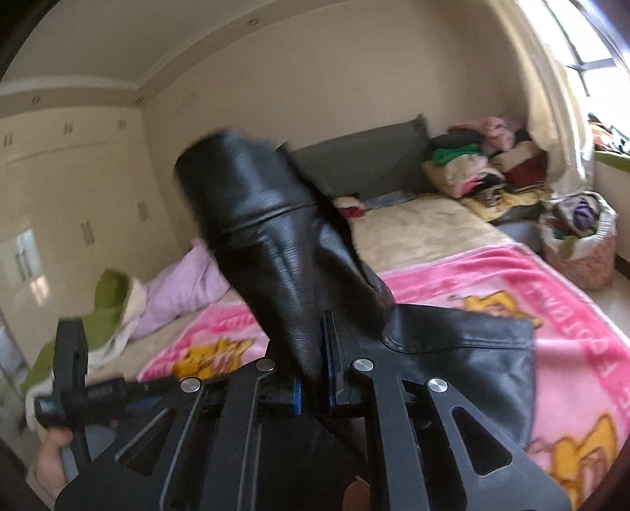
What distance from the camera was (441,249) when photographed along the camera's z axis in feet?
2.38

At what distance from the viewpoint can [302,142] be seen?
2011 millimetres

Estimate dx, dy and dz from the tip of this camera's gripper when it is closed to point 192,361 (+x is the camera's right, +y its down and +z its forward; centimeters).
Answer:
(-29.1, 21.2, 36.3)

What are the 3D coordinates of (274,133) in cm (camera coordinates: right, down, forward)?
(-36.1, -116.4, 202.5)

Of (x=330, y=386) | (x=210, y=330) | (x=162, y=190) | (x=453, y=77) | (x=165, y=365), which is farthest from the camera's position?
(x=162, y=190)

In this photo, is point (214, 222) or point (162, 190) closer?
point (214, 222)

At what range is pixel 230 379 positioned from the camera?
0.222ft

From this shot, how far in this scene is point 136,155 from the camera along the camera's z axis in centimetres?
210.5

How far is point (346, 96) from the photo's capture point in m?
1.79

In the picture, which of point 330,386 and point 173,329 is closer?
point 330,386

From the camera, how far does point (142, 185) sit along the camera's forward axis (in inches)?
86.86

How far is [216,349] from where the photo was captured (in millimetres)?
535

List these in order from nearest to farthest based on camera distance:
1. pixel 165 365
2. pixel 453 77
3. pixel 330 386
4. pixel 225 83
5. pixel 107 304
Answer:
pixel 330 386
pixel 165 365
pixel 107 304
pixel 453 77
pixel 225 83

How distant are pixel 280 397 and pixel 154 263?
9.248 feet

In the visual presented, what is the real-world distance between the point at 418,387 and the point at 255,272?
66 mm

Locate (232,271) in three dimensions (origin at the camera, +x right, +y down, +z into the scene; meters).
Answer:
(-0.028, 0.005, 0.080)

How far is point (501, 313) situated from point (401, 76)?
7.147 ft

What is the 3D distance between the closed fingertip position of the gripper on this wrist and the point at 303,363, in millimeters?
53

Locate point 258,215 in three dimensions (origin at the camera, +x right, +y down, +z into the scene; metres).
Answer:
(-0.018, -0.014, 0.078)

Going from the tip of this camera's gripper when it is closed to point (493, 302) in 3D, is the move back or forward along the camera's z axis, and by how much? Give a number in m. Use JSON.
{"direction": "forward", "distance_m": 0.257}

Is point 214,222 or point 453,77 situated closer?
point 214,222

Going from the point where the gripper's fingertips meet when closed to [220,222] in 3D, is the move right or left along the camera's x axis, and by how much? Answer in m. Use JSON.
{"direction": "left", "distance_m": 0.031}

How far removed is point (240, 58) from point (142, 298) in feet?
7.94

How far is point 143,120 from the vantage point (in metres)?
2.18

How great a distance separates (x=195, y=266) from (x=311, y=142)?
1.58 meters

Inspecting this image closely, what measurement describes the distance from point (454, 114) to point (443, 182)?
0.93 meters

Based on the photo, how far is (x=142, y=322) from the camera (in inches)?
29.22
